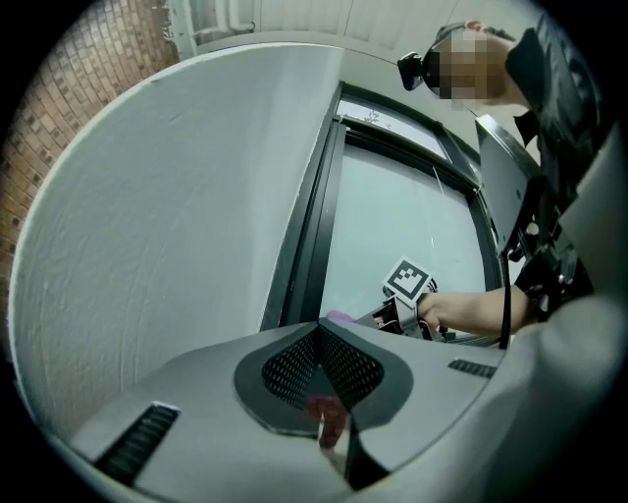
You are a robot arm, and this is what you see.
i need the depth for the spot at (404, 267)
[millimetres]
Somewhere near 239 millimetres.

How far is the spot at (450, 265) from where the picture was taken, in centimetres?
Estimated at 43.4 centimetres.

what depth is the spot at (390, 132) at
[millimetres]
Looks like 481 millimetres.

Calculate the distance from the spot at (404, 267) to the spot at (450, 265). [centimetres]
Somewhere around 39.5 centimetres.

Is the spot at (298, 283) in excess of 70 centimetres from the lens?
no

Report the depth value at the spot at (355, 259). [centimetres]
About 39.8 centimetres.

